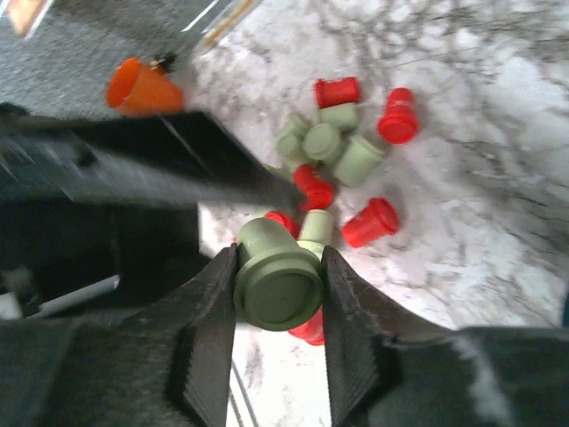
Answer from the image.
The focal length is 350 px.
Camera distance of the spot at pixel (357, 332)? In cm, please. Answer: 7.2
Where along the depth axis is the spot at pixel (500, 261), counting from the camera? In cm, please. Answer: 25.3
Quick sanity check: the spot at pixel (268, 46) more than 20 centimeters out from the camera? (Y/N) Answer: Y.
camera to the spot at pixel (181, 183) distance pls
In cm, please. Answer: 12.5
